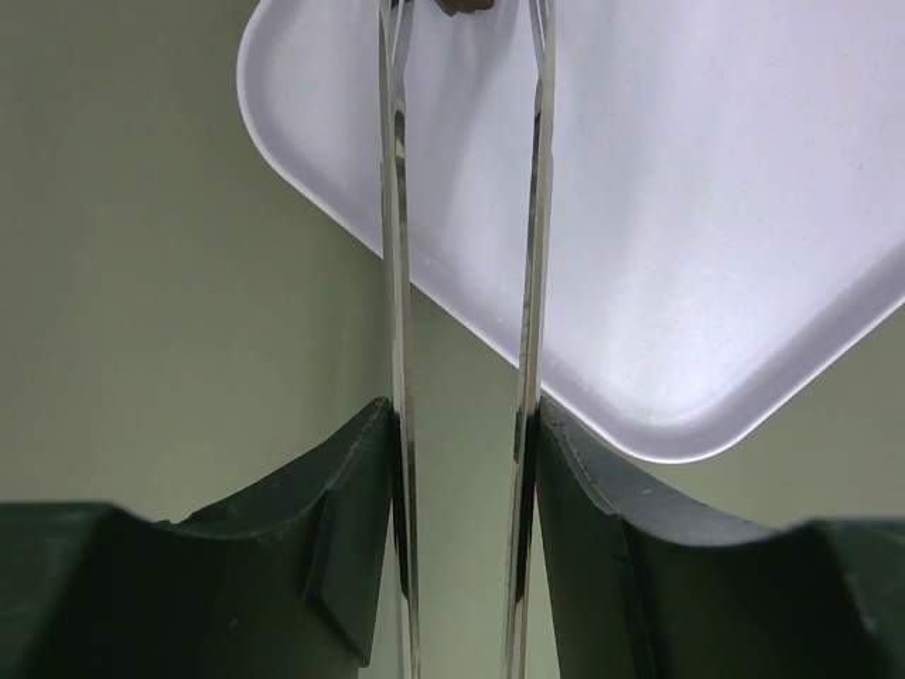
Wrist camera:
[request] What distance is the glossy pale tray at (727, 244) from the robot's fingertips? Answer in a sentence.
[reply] The glossy pale tray at (727, 244) sits 11.4 cm from the gripper's fingertips.
